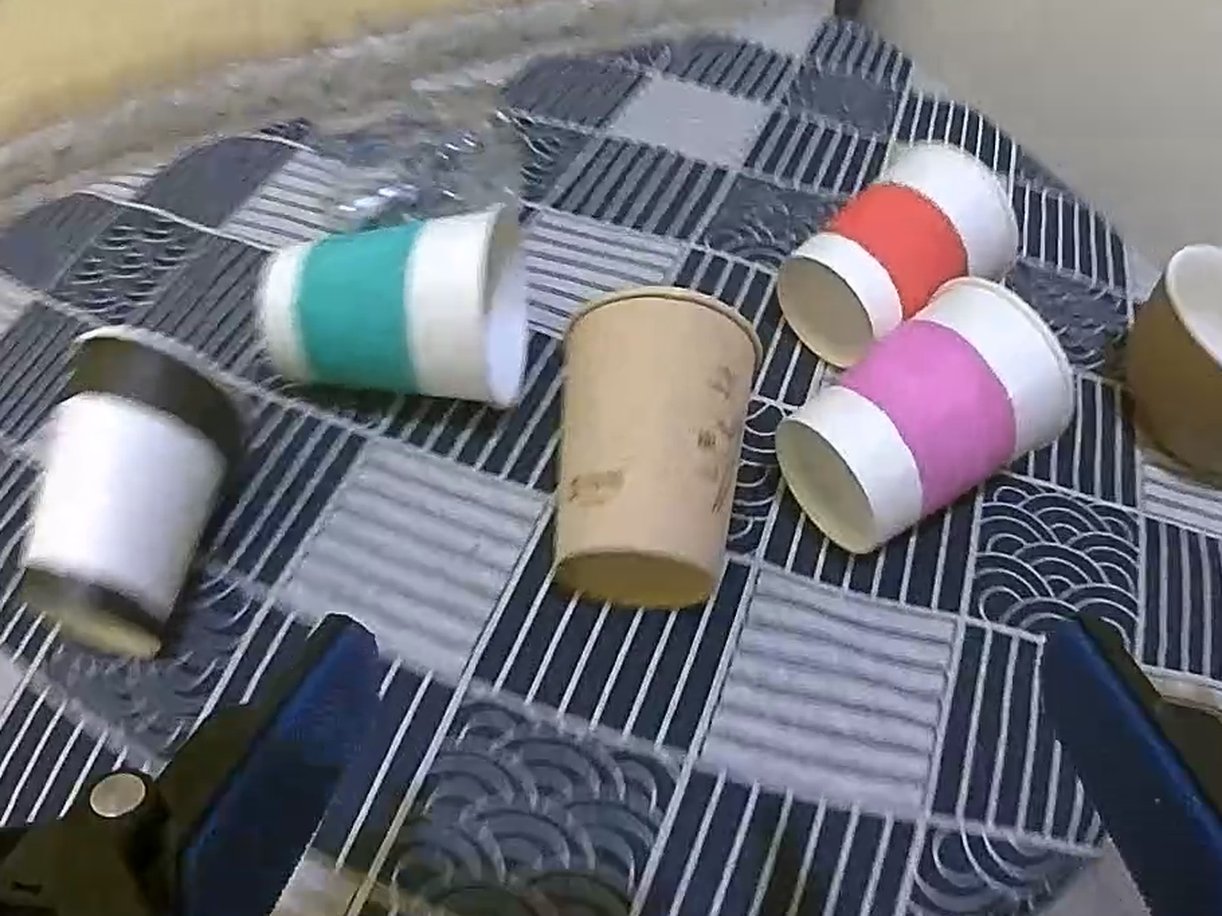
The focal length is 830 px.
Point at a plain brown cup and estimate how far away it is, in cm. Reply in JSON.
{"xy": [653, 469], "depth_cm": 24.3}
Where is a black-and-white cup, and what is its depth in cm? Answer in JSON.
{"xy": [129, 496], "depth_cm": 20.9}
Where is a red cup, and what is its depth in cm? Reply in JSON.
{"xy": [901, 247], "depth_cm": 32.2}
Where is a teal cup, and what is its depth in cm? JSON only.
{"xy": [391, 317], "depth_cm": 26.9}
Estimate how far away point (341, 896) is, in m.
0.193
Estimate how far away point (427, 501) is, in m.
0.286
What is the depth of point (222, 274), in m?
0.341
